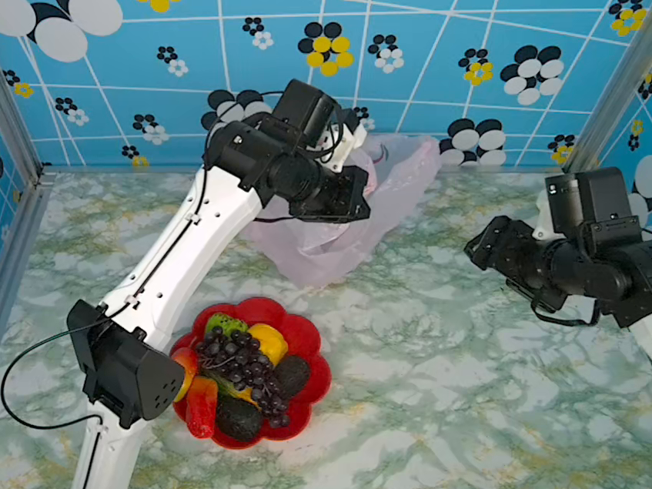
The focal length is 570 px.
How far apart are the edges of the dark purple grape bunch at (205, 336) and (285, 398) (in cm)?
15.5
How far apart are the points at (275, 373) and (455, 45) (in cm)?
67.5
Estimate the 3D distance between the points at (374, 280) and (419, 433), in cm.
28.2
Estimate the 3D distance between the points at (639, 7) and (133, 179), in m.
0.994
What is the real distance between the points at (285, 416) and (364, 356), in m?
0.182
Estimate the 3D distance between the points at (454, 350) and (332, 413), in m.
0.239
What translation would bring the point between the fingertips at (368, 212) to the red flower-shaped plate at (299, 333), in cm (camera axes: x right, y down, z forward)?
-8.6, 19.7, 15.3
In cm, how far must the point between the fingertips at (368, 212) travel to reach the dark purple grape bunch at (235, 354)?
29.0
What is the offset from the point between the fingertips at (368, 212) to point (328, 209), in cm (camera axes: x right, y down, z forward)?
-6.3, -0.4, -8.0
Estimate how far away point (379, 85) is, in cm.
111.1
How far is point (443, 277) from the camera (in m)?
1.055
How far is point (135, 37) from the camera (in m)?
1.034
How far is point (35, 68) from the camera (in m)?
1.077
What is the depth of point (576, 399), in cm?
90.9
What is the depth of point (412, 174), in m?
0.878
